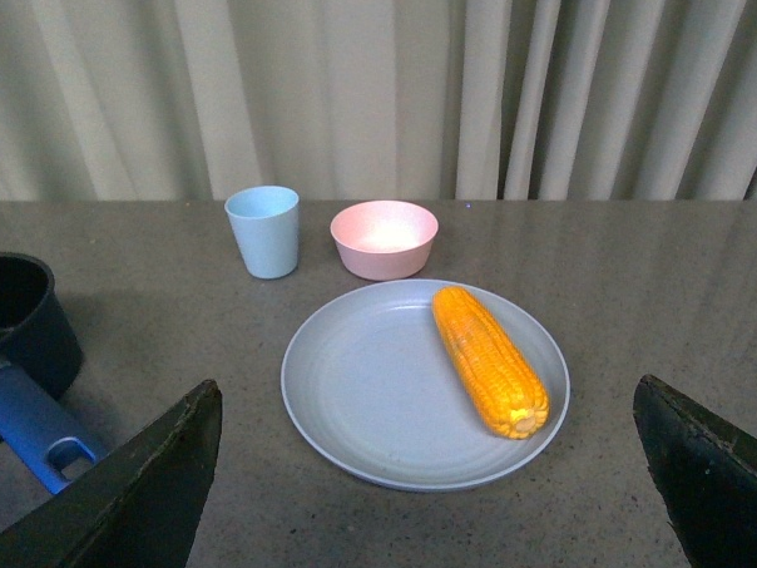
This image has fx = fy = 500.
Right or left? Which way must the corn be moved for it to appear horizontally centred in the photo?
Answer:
Left.
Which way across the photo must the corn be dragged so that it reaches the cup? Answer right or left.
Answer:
Left.
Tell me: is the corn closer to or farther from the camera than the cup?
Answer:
Closer.
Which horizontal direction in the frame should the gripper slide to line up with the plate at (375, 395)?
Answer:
Left.
